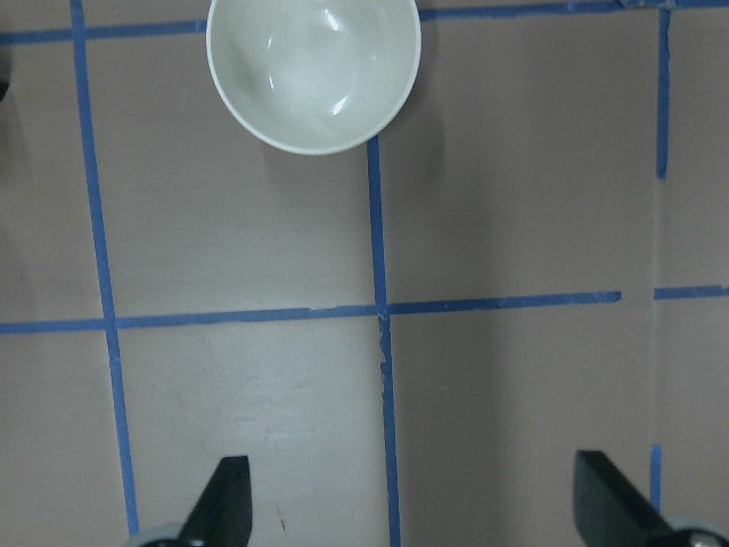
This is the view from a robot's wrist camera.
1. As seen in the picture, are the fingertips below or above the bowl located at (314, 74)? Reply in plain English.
The fingertips appear below the bowl located at (314, 74) in the picture.
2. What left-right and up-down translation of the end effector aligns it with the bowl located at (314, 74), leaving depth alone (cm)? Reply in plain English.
The sideways and vertical offset from the gripper's axis to the bowl is 5.8 cm left and 19.1 cm up.
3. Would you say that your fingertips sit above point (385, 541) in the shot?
Yes.
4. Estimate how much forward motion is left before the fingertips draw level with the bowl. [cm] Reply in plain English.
To be level with the bowl, the gripper must still advance 30.1 cm.
